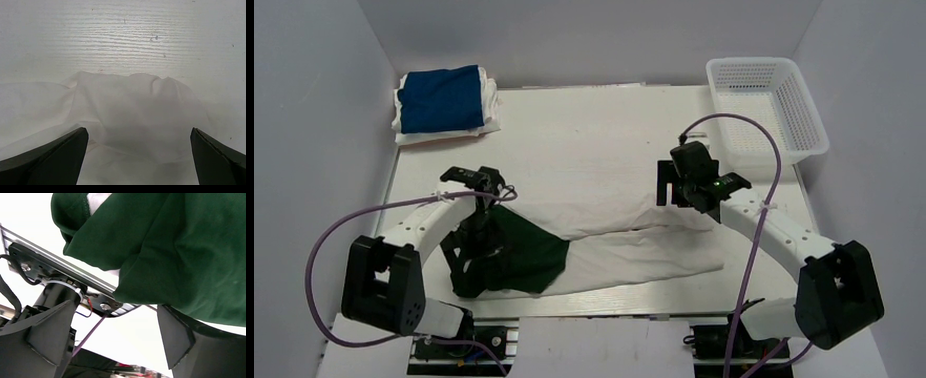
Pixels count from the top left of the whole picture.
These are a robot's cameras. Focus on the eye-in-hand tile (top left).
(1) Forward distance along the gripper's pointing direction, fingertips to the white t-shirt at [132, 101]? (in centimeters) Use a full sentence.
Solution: The remaining forward travel before the fingers are even with the white t-shirt at [132, 101] is 7.4 cm.
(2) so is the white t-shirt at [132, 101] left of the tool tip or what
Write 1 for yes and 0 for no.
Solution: 1
